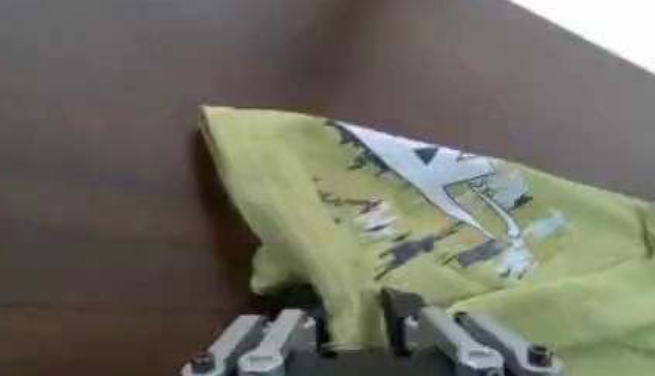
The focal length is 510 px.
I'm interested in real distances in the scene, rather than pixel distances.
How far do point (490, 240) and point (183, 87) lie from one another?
0.20 m

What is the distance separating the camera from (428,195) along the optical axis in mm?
300

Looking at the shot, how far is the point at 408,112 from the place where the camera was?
14.69 inches

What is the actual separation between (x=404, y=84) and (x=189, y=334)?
0.845ft

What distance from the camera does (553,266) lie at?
1.017 ft

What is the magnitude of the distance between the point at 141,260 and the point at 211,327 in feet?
0.13

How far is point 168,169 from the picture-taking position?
9.83 inches

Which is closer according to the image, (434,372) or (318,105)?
(434,372)

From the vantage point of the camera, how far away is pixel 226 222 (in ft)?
0.81

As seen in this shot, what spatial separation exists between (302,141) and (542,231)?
0.17 metres

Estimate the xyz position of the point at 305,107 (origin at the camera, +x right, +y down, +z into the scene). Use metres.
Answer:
(-0.014, -0.051, 0.324)

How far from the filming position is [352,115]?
1.118 ft

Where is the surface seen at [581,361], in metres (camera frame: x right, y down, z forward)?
(0.143, 0.097, 0.283)

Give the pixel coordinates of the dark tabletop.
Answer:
[24, 129]

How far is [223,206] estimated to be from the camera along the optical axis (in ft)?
0.83

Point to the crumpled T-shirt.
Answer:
(567,283)

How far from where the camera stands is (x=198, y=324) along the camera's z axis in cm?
21.1

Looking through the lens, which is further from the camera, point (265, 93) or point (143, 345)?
point (265, 93)
